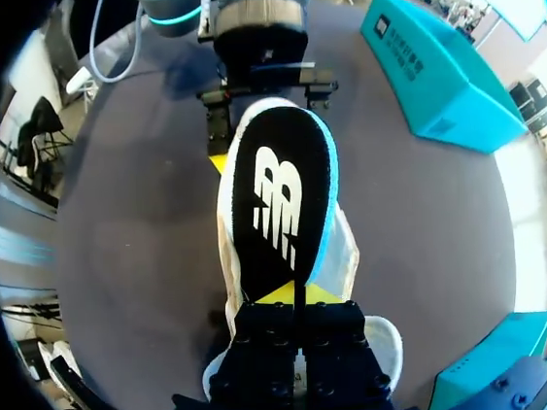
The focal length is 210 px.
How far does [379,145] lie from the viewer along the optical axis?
254 millimetres

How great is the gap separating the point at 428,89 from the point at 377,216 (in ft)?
0.702

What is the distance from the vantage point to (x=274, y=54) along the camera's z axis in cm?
12.7

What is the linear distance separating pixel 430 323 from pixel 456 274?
8.7 centimetres

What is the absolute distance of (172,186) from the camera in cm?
23.2

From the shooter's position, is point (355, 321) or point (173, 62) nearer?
point (355, 321)

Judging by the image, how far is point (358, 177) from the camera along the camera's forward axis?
0.787ft

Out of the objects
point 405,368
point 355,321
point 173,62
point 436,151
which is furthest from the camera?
point 173,62

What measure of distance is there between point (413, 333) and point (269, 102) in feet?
1.015

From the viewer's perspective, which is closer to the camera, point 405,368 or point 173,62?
point 405,368

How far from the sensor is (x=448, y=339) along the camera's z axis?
17.5 centimetres

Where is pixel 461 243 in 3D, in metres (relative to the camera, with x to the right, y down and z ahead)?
(0.295, 0.062, 0.218)

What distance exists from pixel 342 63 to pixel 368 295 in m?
0.387

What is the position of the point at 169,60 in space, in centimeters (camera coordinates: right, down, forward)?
(-22.4, -28.8, 29.9)

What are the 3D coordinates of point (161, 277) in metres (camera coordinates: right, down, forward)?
(-0.133, 0.082, 0.203)

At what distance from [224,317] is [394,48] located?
1.645ft

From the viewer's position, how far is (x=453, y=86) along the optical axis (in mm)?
153

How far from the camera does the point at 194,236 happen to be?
0.711 ft

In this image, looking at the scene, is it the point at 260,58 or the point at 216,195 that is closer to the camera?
the point at 260,58

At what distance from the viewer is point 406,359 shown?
0.173 m

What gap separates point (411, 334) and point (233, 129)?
0.363 meters

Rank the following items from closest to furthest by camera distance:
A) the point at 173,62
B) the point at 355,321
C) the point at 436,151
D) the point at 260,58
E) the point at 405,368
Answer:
the point at 355,321 → the point at 260,58 → the point at 405,368 → the point at 436,151 → the point at 173,62

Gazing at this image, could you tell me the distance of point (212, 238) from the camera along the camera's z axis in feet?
0.711
